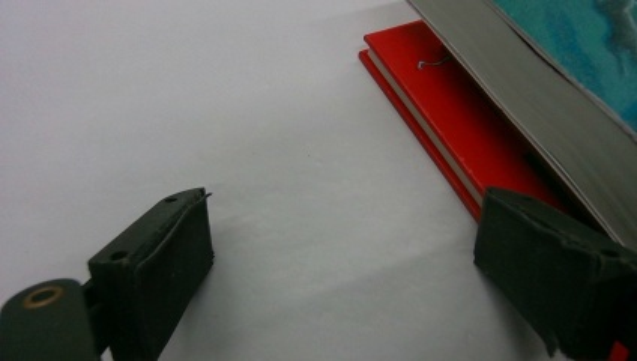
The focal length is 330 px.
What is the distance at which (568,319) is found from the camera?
0.06 m

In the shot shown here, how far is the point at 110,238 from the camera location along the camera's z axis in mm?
100

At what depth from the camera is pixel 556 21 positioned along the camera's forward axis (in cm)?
8.1

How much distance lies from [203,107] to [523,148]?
11.4cm

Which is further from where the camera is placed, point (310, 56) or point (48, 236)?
point (310, 56)

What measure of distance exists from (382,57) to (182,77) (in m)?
0.08

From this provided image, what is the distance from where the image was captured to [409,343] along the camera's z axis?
0.09 m

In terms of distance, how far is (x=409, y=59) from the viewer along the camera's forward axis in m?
0.12

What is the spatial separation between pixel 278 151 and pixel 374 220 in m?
0.04

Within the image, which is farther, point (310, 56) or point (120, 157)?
point (310, 56)

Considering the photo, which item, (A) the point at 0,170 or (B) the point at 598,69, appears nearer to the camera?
(B) the point at 598,69

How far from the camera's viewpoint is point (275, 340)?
0.289 ft

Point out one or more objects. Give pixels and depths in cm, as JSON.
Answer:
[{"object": "teal-covered book", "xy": [579, 51], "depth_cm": 7.6}]

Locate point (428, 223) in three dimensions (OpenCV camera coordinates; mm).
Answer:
(35, 14, 105)

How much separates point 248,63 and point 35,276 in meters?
0.10

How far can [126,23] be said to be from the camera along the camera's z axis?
0.15 metres

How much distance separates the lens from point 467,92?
0.381 ft

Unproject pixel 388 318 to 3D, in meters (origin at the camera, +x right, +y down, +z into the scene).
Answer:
(0.020, 0.039, 0.091)
